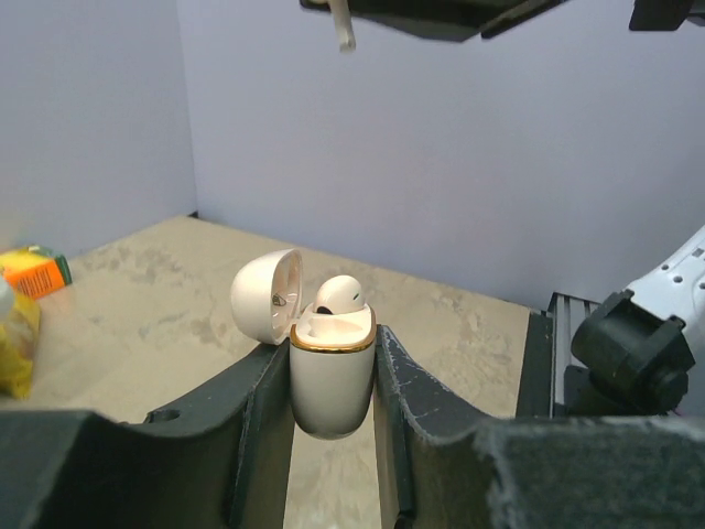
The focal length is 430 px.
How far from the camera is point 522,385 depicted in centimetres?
51.4

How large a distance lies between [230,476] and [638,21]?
0.933 ft

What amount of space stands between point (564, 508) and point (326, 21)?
75.5 centimetres

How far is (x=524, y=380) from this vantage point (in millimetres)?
521

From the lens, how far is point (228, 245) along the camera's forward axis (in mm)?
779

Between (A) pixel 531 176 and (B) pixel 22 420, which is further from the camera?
(A) pixel 531 176

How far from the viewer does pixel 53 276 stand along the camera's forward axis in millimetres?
596

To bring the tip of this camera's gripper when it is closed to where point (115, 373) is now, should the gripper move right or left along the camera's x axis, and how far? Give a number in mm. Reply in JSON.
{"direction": "left", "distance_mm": 264}

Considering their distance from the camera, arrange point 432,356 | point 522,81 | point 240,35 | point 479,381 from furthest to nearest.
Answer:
point 240,35
point 522,81
point 432,356
point 479,381

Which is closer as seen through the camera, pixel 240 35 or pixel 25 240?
pixel 25 240

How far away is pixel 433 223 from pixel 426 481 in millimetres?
700

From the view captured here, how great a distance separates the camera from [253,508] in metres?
0.076

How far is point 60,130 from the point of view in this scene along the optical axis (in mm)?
628

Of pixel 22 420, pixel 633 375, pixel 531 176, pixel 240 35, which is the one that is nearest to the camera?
pixel 22 420

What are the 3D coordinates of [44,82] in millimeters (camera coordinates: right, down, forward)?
(-440, -260, 593)

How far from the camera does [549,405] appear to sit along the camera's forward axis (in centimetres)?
48.8

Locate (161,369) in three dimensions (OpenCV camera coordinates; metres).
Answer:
(-0.225, 0.115, 0.485)

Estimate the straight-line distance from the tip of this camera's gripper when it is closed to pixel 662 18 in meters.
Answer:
0.236

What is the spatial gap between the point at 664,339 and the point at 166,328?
0.536 metres

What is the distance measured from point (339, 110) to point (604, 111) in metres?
0.393

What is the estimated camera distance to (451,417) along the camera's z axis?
7.5cm

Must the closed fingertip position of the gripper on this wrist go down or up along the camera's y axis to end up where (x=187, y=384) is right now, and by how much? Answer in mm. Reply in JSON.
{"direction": "down", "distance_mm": 103}

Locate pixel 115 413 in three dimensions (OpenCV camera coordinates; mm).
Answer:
(-244, 145, 423)

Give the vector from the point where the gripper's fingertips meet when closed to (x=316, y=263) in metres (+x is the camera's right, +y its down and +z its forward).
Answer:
(-0.066, -0.031, 0.595)

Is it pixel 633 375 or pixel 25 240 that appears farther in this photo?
pixel 25 240

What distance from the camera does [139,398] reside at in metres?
0.443

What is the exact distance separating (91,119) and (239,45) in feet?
0.893
